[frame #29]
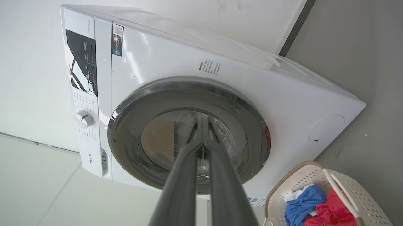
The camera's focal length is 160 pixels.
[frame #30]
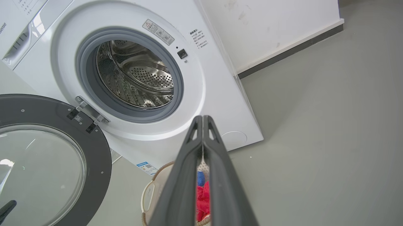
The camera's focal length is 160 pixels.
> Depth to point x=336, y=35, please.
About 89.0cm.
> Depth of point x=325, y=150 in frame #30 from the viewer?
About 51.2cm.
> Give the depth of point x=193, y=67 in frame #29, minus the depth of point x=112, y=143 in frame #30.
-30.5cm.
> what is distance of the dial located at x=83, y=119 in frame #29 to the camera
About 45.8cm.
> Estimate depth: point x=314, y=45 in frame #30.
About 93.4cm.
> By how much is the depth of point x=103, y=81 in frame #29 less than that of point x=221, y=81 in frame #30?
7.2cm.
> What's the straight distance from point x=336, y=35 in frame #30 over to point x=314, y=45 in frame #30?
About 12.6cm.
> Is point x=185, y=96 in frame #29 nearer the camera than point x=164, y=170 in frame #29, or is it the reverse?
Point x=185, y=96 in frame #29.
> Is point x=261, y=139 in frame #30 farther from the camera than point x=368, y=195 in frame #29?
Yes.
